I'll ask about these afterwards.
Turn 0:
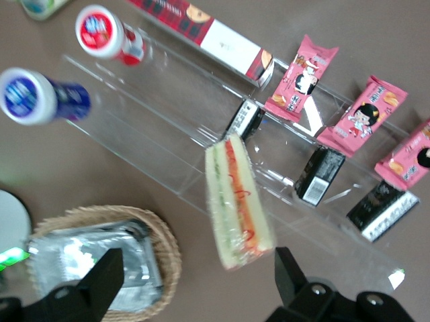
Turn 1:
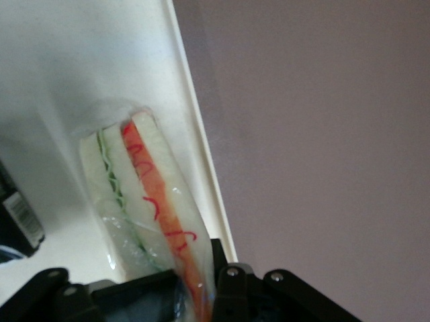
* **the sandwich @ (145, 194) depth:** 13.5 cm.
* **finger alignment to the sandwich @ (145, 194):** 2.8 cm left / 3.8 cm up.
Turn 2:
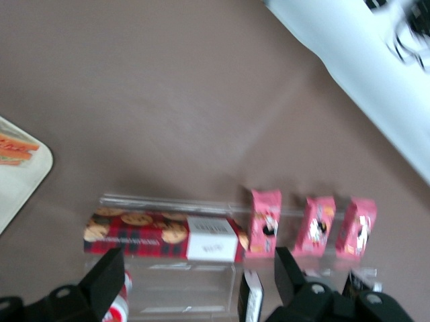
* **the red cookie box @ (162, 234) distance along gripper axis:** 20.8 cm.
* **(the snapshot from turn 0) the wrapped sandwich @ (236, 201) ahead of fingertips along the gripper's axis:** 10.7 cm.
